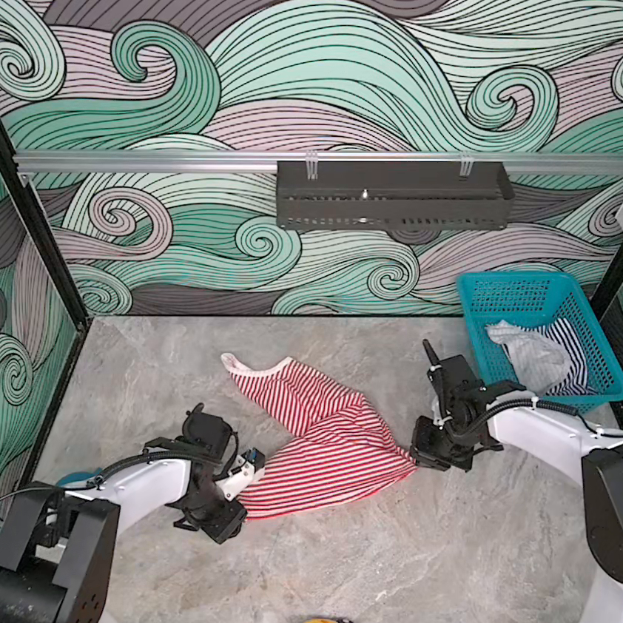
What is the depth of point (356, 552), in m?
0.89
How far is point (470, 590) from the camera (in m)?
0.85
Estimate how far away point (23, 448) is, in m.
1.04
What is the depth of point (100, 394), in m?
1.10
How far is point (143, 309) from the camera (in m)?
1.27
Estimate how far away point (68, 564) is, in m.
0.46
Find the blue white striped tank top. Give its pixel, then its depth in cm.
(576, 383), 104.6 cm
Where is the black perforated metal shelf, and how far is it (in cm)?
(465, 193), 97.0 cm
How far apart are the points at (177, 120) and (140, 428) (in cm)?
56.8
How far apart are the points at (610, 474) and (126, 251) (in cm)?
99.3
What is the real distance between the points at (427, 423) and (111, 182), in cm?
73.4
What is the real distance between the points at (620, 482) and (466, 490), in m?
0.47
